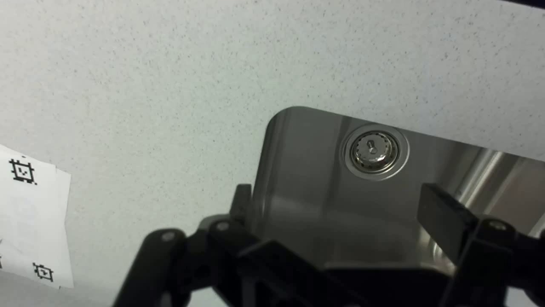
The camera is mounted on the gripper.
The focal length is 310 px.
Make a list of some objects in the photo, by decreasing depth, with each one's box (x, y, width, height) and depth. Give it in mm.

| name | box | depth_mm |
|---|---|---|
| stainless steel sink | [249, 107, 296, 166] | 613 |
| metal sink strainer | [344, 124, 65, 56] | 583 |
| white paper sheet | [0, 146, 73, 142] | 510 |

